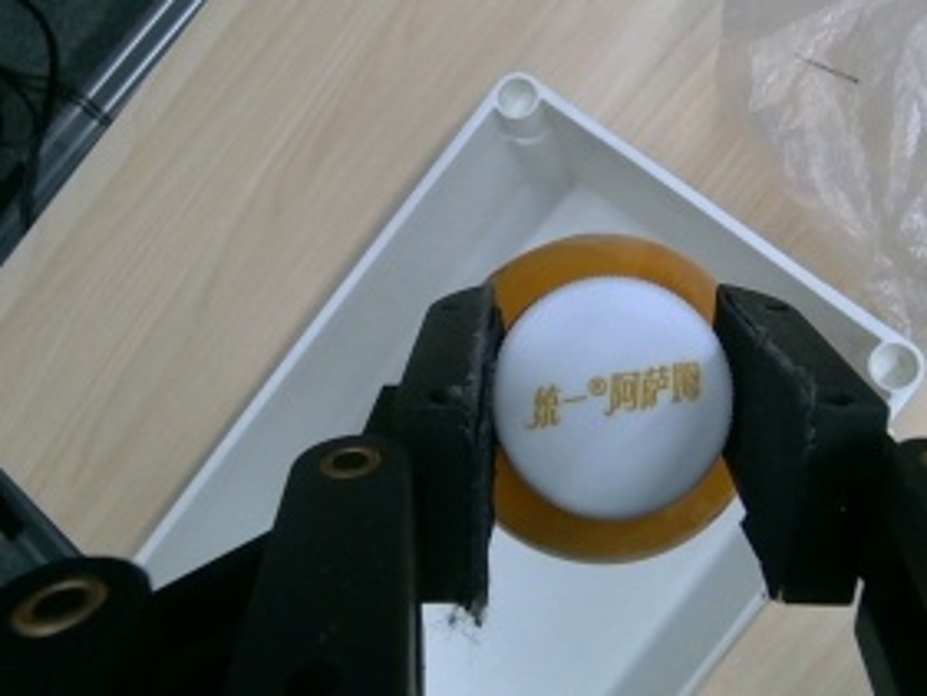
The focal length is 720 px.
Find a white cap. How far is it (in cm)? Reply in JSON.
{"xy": [615, 387], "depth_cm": 9.0}
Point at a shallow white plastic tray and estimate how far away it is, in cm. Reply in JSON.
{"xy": [598, 628], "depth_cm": 33.3}
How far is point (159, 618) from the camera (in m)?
0.06
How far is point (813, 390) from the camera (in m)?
0.08
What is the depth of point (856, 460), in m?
0.07
